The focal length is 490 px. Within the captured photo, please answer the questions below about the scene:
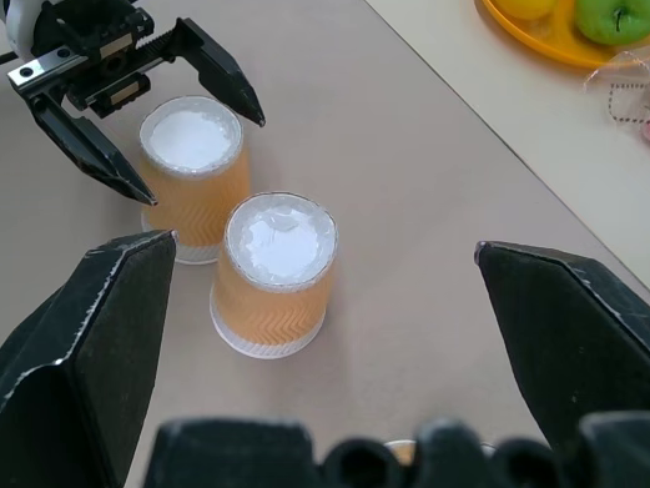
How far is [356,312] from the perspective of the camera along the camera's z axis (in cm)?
30.9

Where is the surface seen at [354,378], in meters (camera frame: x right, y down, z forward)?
(0.017, 0.077, 0.291)

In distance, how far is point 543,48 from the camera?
0.43 metres

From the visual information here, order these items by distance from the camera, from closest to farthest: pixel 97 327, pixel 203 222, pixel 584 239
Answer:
pixel 97 327 < pixel 203 222 < pixel 584 239

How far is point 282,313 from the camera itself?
0.799ft

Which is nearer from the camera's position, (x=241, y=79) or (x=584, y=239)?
(x=241, y=79)

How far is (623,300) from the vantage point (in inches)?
2.77

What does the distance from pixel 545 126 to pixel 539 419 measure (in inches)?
15.11

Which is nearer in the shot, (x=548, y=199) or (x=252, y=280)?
(x=252, y=280)

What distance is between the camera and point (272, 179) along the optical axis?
34.1 cm

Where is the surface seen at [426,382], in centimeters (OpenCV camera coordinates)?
(5.9, 8.1, 29.8)

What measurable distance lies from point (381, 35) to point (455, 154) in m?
0.14

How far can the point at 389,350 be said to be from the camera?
0.30m

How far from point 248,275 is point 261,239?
0.063 feet

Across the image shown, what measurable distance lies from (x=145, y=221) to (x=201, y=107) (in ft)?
0.28

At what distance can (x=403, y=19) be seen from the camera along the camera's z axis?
1.478 feet

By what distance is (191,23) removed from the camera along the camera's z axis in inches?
10.48

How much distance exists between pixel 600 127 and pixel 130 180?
0.39m

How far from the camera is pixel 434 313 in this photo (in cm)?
31.9

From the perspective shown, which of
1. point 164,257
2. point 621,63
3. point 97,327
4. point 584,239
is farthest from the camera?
point 621,63

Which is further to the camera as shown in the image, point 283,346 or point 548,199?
point 548,199

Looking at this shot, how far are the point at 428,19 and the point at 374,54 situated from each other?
7.8 centimetres

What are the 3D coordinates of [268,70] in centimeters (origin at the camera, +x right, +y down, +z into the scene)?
(-4.5, -13.9, 38.9)
